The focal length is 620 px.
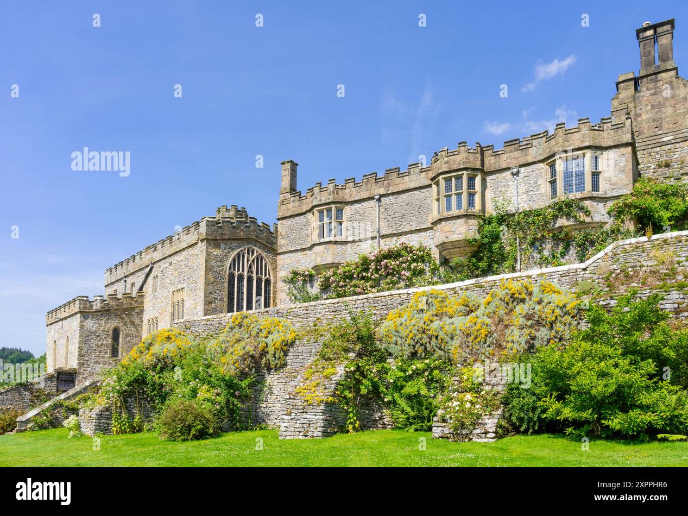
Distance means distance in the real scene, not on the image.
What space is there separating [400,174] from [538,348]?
49.4 ft

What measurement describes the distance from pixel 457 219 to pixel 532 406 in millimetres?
13060

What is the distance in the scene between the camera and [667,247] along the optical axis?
16848 millimetres

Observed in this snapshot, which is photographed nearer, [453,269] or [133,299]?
[453,269]

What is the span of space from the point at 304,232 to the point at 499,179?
10390 millimetres

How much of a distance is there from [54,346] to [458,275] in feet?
110

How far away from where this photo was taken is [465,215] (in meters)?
25.9

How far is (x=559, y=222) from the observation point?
23955mm

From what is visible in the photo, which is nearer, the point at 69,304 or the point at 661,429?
the point at 661,429

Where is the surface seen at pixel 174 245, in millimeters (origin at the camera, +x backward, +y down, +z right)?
(-36679, -729, -10108)

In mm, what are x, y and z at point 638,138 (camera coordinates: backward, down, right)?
(-28664, -5566, 13681)

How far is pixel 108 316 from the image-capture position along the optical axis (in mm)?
40938

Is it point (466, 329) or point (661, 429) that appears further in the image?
point (466, 329)

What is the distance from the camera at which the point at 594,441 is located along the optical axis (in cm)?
1258

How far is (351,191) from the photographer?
30220 millimetres

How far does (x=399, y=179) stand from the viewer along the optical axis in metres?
29.0

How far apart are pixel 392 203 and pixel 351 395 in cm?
1381

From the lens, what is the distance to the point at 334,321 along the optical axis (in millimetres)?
21390

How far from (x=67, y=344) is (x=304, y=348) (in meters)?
28.4

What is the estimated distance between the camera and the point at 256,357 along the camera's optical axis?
2060cm

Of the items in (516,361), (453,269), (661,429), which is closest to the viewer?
(661,429)

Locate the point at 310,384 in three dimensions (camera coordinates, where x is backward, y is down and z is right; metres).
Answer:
(-17.28, 3.56, -0.95)

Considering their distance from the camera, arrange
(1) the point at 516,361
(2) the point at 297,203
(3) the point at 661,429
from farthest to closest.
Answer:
(2) the point at 297,203
(1) the point at 516,361
(3) the point at 661,429
